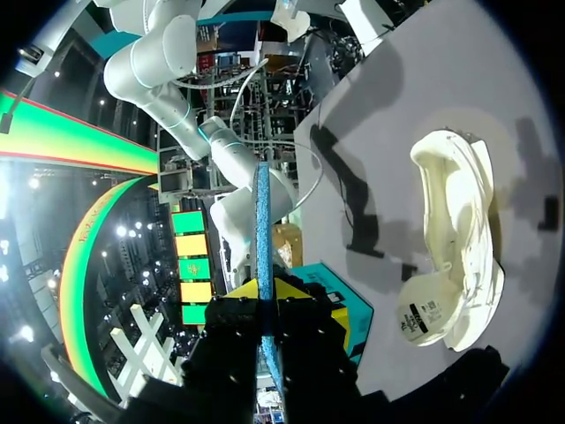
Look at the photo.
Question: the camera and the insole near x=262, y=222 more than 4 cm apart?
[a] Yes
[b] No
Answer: a

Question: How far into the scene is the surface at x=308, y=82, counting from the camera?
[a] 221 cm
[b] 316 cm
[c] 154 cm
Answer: a

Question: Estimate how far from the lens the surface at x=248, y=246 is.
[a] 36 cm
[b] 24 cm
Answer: a

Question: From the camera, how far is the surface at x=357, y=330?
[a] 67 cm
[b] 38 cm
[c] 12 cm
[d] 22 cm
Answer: b

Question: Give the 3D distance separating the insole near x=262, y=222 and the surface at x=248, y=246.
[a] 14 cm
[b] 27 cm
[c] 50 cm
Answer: b

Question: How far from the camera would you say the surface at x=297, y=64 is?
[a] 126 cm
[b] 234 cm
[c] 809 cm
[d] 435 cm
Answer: b

